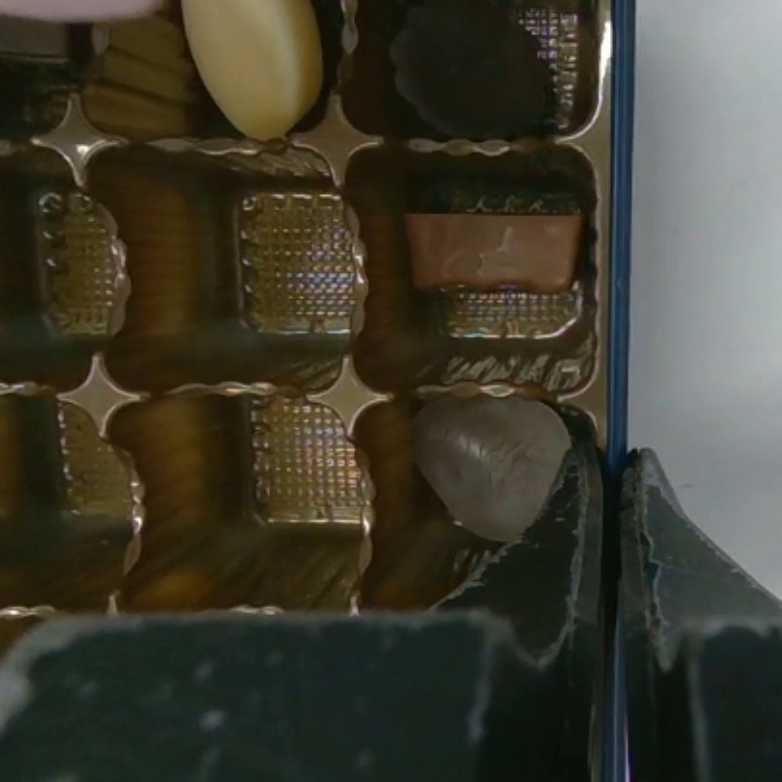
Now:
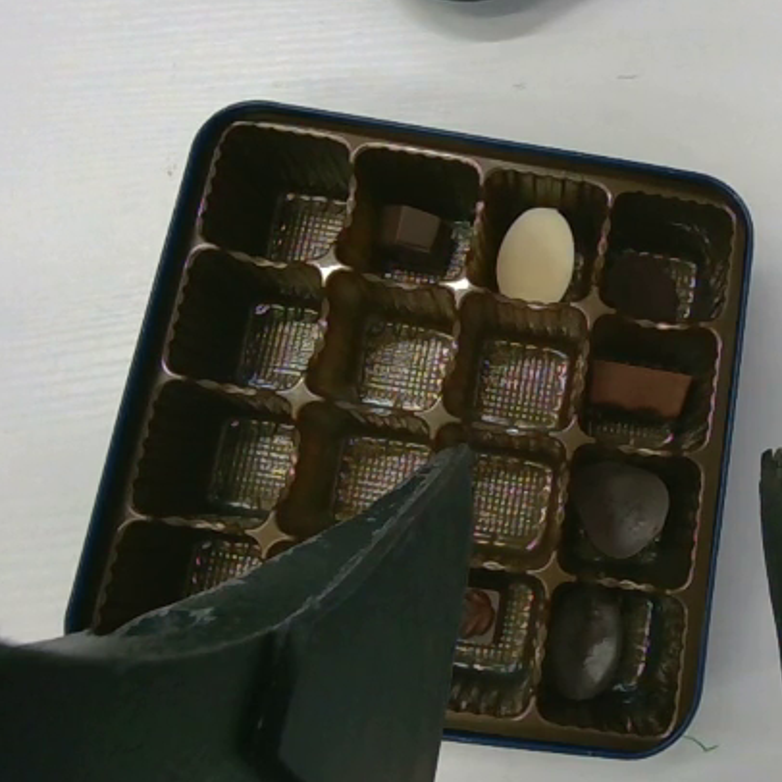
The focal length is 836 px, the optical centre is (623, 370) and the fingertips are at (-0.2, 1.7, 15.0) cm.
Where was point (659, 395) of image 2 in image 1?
[529, 262]
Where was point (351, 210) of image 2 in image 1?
out of view
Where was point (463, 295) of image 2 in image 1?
[85, 160]
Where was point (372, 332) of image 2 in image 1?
[47, 213]
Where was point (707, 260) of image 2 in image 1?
out of view
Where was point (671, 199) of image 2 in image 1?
out of view
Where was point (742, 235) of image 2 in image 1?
out of view
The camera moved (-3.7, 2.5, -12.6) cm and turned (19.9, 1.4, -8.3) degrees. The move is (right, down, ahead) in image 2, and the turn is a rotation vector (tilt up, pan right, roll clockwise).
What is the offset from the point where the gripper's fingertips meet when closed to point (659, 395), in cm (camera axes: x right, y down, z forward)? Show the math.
Same point in image 1: (529, 262)
Lens distortion: small
Without the rotation = (529, 262) rotated by (-19.9, -1.4, 8.3) degrees = (502, 541)
Shift in x = 502 - 659 = -157 px
Pixels from centre = 502 - 623 = -121 px
Depth = (focal length * move right - pixels from centre * move ahead) / shift = (836 * (-3.7) - (-121) * (-12.6)) / (-157) = (-3093.2 - 1524.6) / (-157) = -4617.8 / (-157) = 29.4 cm
Right of the camera = (x - centre x) * depth / focal length = (659 - 623) * 29.4 / 836 = 1.3 cm
Down from the camera = (y - centre y) * depth / focal length = (395 - 370) * 29.4 / 836 = 0.9 cm
Offset = (right, down, depth) - fingertips = (1.3, 0.9, 29.4) - (-0.2, 1.7, 15.0) = (1.5, -0.8, 14.4) cm
Between the fingers? no
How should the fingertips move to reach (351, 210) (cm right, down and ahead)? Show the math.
Same point in image 1: out of view, so can't triangulate
Estimated depth ≈ 27.5 cm
Right of the camera = (x - centre x) * depth / focal length = (351 - 623) * 27.5 / 836 = -8.9 cm
Down from the camera = (y - centre y) * depth / focal length = (210 - 370) * 27.5 / 836 = -5.3 cm
Offset = (right, down, depth) - fingertips = (-8.9, -5.3, 27.5) - (-0.2, 1.7, 15.0) = (-8.7, -7.0, 12.5) cm
Between the fingers? no
